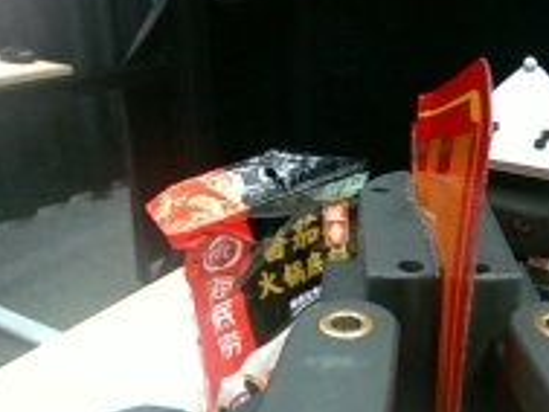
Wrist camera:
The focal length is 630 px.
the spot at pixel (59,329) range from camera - 1.83 m
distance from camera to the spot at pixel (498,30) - 1.08 m
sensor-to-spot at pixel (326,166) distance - 0.42 m
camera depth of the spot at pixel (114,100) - 2.75 m
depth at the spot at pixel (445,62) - 1.16 m
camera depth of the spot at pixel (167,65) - 1.55 m
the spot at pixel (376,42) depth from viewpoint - 1.25 m
